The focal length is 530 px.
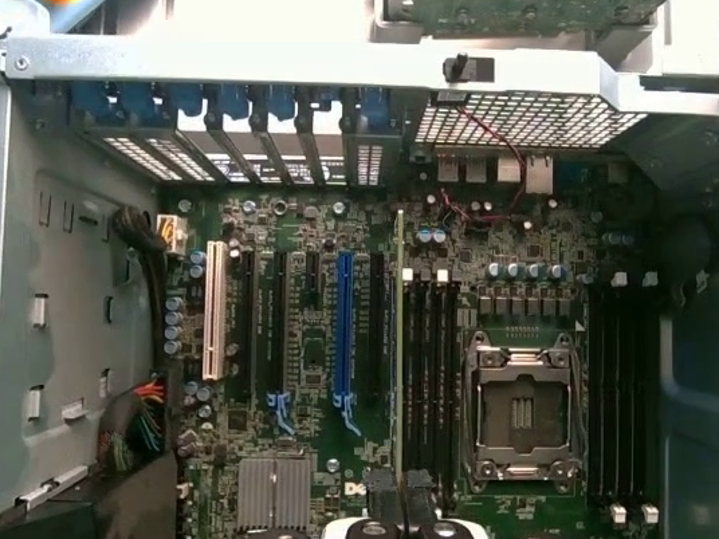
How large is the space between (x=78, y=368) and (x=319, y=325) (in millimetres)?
141

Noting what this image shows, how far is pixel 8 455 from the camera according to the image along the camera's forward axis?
20.4 centimetres

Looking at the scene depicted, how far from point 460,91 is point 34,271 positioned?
18.7 cm

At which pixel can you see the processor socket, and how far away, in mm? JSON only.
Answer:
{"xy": [522, 413], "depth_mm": 336}

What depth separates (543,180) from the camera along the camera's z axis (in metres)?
0.32

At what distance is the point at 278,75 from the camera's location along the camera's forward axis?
20.0cm

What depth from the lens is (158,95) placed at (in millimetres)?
238

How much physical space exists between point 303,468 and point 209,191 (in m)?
0.19

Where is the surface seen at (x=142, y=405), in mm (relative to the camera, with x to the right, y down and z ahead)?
(-121, 76, 295)

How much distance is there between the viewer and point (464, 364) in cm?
33.6

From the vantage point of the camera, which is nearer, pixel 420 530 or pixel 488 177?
pixel 420 530

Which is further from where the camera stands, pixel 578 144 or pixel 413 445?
pixel 413 445

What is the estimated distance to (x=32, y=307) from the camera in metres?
0.22

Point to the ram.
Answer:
(400, 360)

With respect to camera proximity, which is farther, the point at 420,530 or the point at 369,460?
the point at 369,460

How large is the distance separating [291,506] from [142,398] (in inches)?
4.45

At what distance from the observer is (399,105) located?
24.0 centimetres

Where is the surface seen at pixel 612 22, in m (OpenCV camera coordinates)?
(0.160, -0.156, 0.330)

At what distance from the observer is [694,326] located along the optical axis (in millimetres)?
312
